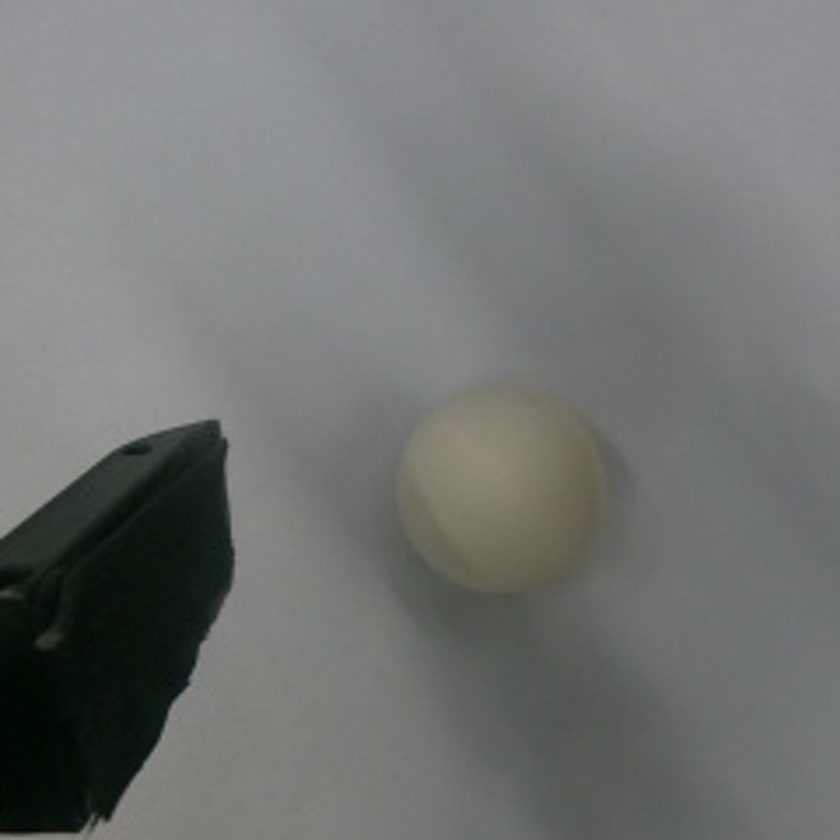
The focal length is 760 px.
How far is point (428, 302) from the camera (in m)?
0.17
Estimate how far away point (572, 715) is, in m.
0.16
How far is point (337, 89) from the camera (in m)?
0.18
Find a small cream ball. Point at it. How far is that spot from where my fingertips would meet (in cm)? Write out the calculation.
Where the fingertips would meet: pixel (538, 463), depth ≈ 11.2 cm
Small cream ball: pixel (502, 488), depth ≈ 13.2 cm
Ahead = object depth - fingertip depth = 13.2 - 11.2 = 2.0 cm
Right of the fingertips ≈ -0.5 cm
Down from the fingertips ≈ 0.5 cm
Straight-line distance = √(ahead² + right² + down²) = √(2.0² + (-0.5)² + 0.5²) = 2.1 cm
